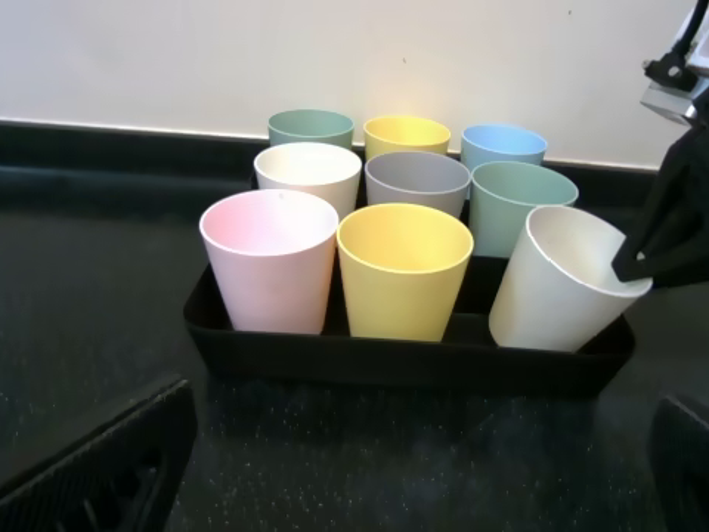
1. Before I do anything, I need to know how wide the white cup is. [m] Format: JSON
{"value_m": 0.065}
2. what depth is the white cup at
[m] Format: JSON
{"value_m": 0.245}
